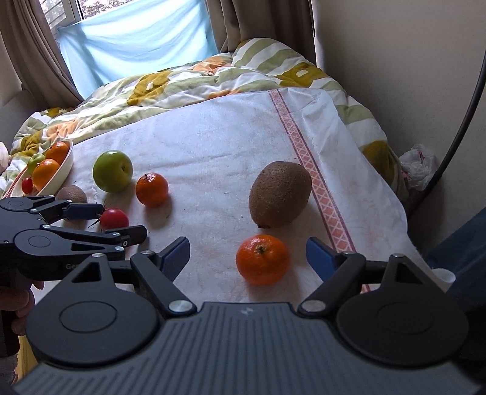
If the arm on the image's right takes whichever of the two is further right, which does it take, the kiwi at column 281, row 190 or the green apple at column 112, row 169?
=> The kiwi.
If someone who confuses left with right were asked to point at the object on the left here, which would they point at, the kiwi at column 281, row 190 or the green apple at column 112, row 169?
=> The kiwi.
